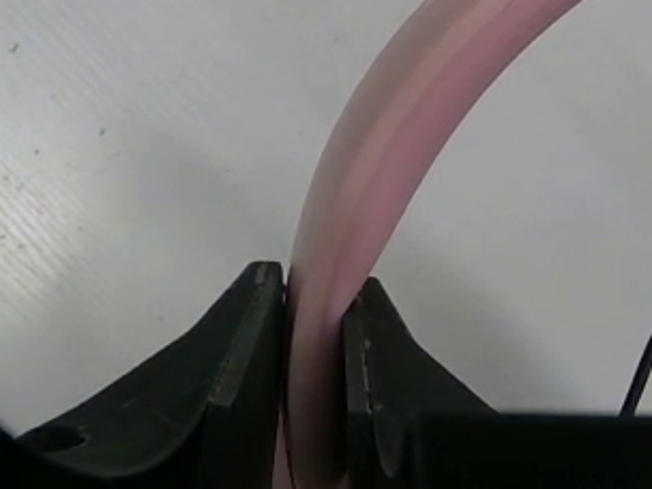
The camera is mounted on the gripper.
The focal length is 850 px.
- Tell me how far into the scene the spot at 502,393 sits, measured from the camera. Measure in centimeters.
- 43.8 cm.
- How far does the spot at 629,342 sit from the spot at 601,395? Measure in centimeters.
- 3.6 cm.
- what is distance between the spot at 502,393 and the spot at 121,31
Measure in centimeters.
- 26.0 cm.
- Please give distance of the spot at 93,26 from the spot at 571,258. Measure in centimeters.
- 27.6 cm.
- Depth order question: does the spot at 125,329 come after the spot at 629,342 going away from the camera?
- No.
- What distance is the spot at 93,26 from the camera at? Measure in centimeters.
- 37.4 cm.
